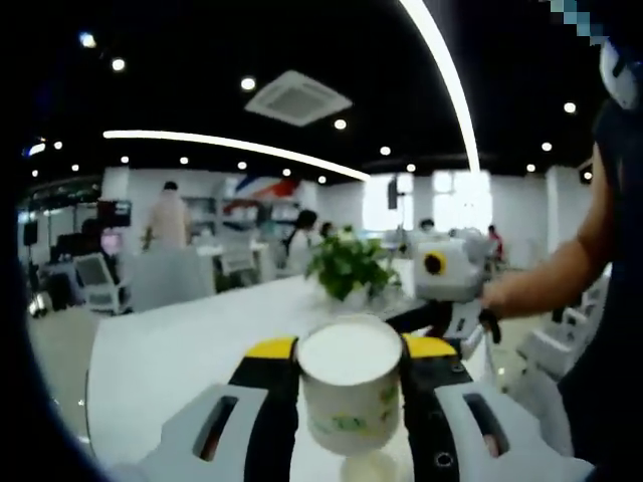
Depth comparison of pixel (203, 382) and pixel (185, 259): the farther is pixel (185, 259).
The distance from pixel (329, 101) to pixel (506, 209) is 483 cm.
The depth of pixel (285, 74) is 147 cm.
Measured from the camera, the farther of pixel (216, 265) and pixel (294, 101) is pixel (216, 265).
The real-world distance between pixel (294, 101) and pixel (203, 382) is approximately 257 cm.
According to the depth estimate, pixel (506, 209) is 418 cm from the camera.
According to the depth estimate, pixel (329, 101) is 202 cm from the camera.
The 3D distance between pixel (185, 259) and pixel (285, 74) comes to 181 cm.
